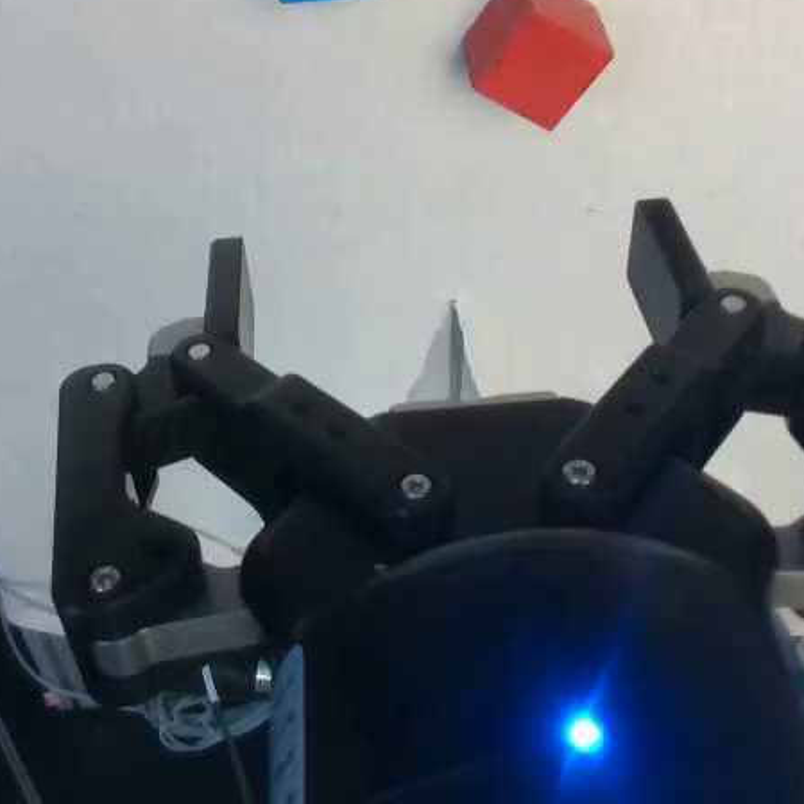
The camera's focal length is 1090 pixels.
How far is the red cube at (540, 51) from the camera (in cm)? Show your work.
True span ~ 6.6 cm
Opposite edges: (482, 10), (587, 85)
Span in pixels = sqrt((587 - 482)**2 + (85 - 10)**2) = 129 px
Distance from the camera = focal length * true span / span in pixels = 1090 * 6.6 / 129 = 55.8 cm
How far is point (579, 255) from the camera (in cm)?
67.4
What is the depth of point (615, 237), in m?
0.66
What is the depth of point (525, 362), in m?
0.74
